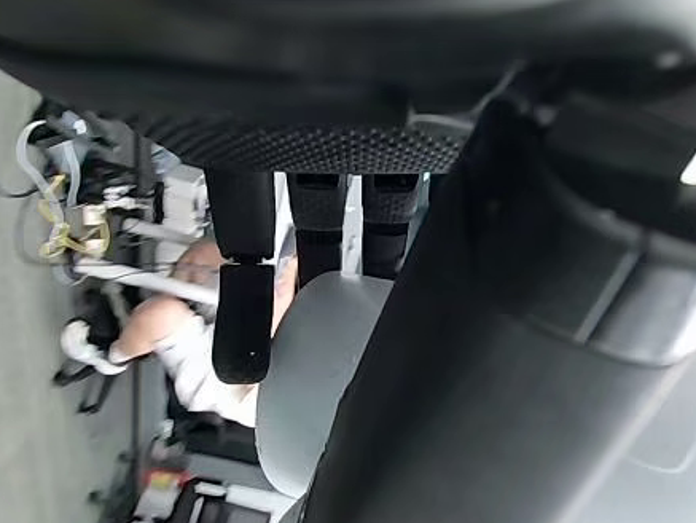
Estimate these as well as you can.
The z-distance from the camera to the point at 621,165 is 5 cm.
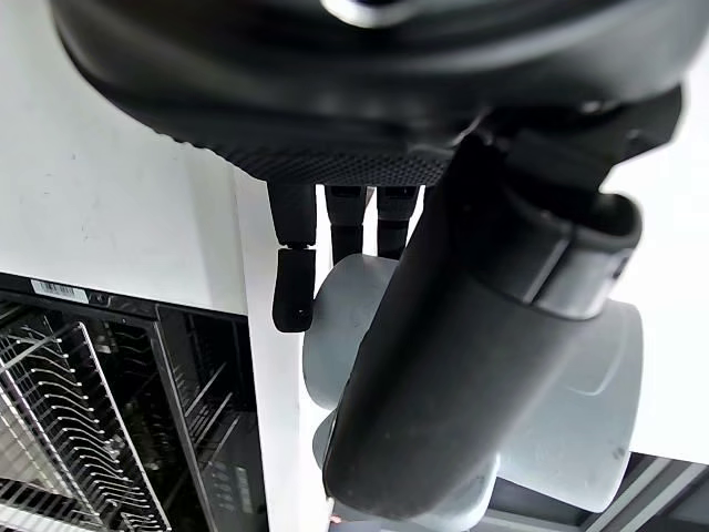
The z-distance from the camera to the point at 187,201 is 24 cm.
